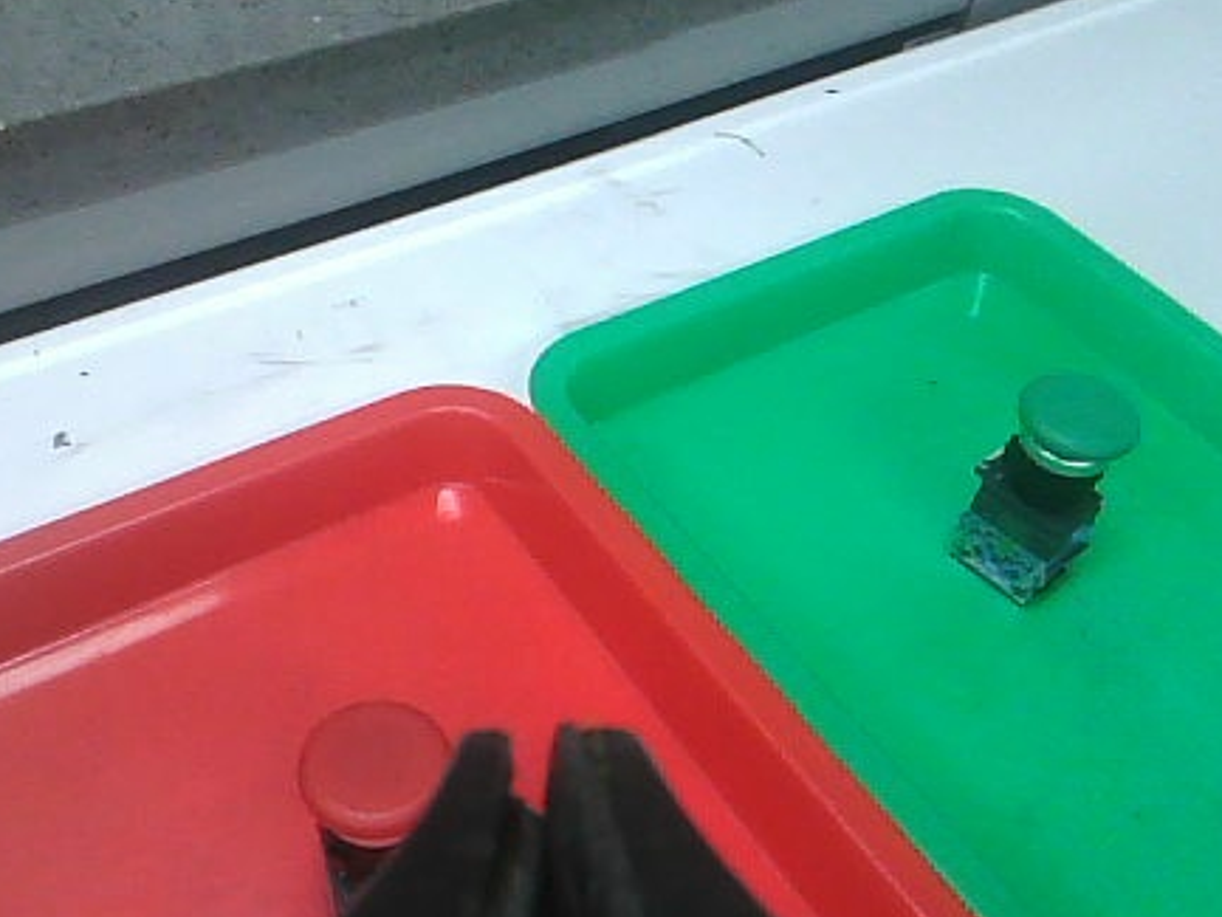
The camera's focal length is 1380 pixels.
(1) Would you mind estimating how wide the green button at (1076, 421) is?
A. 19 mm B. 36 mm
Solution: B
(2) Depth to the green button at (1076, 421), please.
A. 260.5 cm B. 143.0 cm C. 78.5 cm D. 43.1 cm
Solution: D
